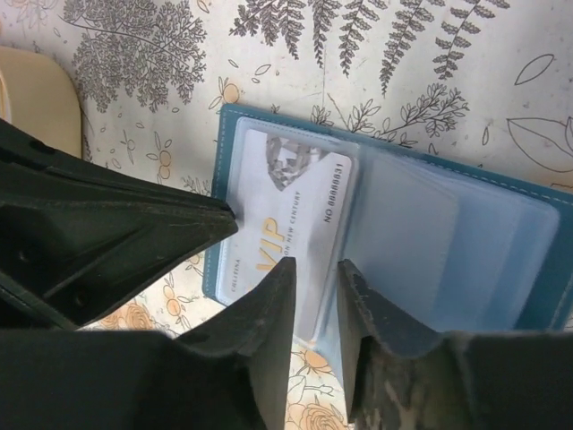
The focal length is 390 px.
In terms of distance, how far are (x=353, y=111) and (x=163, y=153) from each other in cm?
12.0

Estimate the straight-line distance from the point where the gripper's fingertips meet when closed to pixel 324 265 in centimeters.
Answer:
1.6

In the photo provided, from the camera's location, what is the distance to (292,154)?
16.3cm

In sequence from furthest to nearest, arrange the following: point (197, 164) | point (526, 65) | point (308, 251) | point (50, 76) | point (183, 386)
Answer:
1. point (50, 76)
2. point (197, 164)
3. point (308, 251)
4. point (526, 65)
5. point (183, 386)

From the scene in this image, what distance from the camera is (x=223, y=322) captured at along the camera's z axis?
0.085 meters

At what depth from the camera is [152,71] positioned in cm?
21.9

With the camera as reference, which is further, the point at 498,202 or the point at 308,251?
the point at 308,251

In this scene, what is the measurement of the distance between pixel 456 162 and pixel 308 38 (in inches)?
3.13

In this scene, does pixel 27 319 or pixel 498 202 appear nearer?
pixel 498 202

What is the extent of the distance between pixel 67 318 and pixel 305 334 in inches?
3.91

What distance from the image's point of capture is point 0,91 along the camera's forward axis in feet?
0.949

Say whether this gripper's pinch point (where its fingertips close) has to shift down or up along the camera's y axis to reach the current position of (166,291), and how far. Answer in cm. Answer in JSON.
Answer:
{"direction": "down", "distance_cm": 2.8}

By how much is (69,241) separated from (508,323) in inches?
6.60

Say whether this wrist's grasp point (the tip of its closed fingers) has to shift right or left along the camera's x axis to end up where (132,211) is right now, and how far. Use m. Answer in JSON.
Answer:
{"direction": "left", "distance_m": 0.073}

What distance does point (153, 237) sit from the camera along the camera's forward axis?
171mm

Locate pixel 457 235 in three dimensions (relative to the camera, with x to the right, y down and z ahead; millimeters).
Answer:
(60, 7, 132)

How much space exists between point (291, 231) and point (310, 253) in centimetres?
1.3

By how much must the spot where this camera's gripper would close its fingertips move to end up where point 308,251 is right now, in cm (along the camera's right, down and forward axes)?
(-0.2, -0.4, 1.8)

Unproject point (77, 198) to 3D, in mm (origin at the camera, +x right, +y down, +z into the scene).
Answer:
(-76, -6, 147)

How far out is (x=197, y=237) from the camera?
6.96 inches

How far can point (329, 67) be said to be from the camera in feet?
0.516

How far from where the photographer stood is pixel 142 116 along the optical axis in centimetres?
23.1

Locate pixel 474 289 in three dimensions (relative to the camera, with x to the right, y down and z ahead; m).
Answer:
(0.066, 0.026, 0.131)

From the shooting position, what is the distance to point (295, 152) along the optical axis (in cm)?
16.2

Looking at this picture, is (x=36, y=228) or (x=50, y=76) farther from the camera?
(x=50, y=76)

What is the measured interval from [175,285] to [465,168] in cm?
17.9

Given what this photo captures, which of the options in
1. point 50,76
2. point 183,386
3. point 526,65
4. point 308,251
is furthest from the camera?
point 50,76
